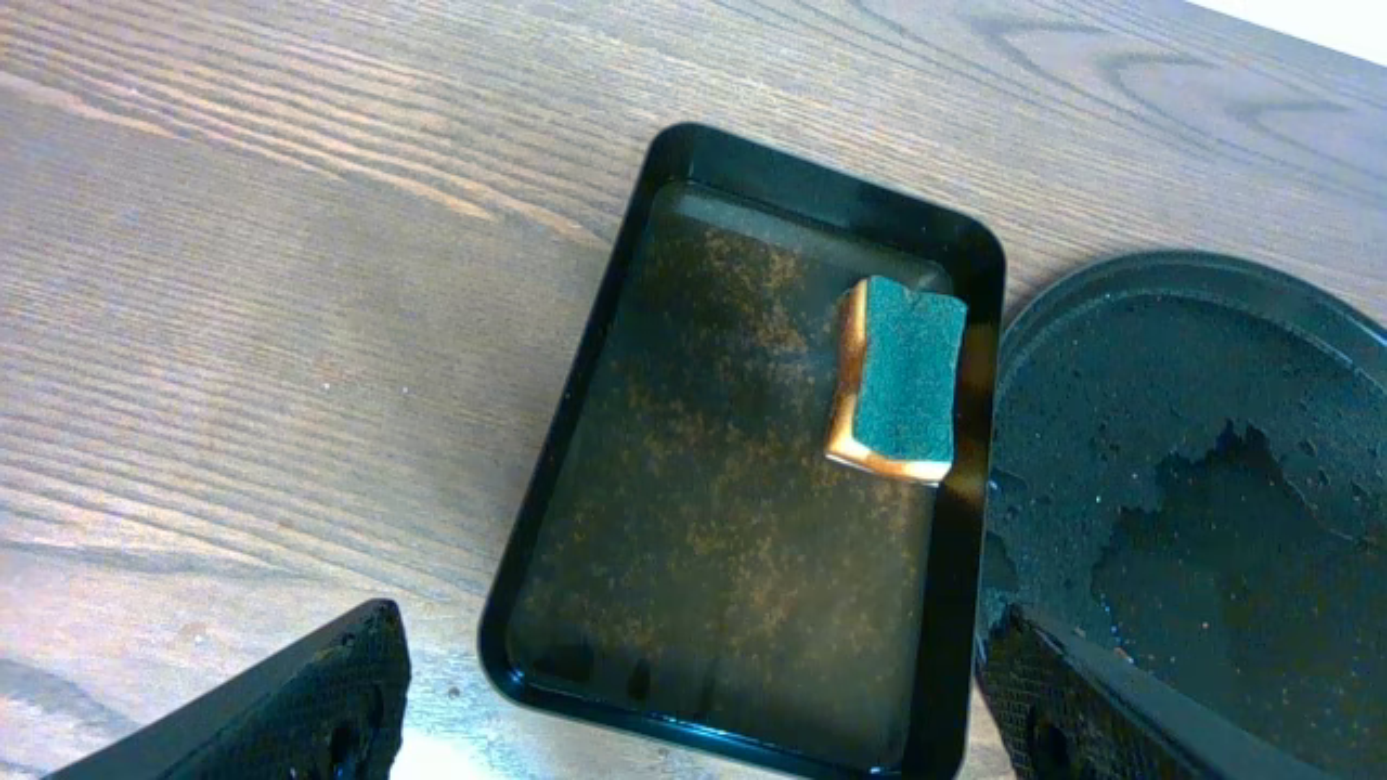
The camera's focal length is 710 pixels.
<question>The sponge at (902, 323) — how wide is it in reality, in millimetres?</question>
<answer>52 millimetres, roughly.</answer>
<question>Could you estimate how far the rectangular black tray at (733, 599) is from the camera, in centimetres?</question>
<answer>Roughly 30.0 centimetres.</answer>
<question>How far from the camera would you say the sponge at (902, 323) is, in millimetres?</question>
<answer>Estimated at 336 millimetres.</answer>
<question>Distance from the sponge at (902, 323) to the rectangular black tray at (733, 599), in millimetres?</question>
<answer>It comes to 151 millimetres.</answer>
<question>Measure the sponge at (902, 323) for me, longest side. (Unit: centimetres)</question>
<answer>Around 9.1 centimetres, longest side.</answer>
